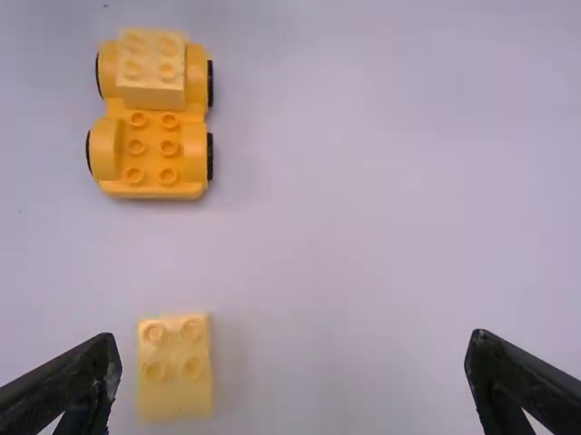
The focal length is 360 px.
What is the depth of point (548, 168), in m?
0.267
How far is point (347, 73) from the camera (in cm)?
25.2
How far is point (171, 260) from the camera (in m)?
0.191
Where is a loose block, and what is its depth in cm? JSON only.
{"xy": [175, 370], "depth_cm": 15.8}
